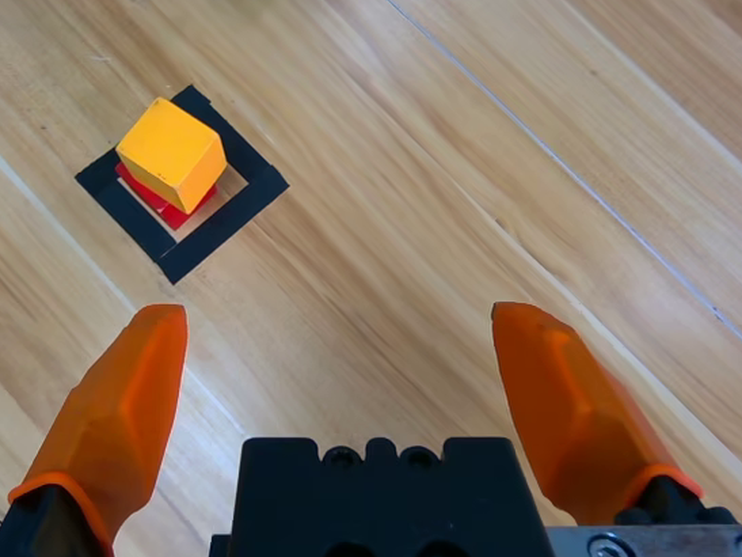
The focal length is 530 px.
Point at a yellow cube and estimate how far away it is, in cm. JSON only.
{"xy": [171, 151], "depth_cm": 27.9}
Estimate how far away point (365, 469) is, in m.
0.08
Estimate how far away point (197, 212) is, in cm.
35.6
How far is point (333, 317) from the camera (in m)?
0.35
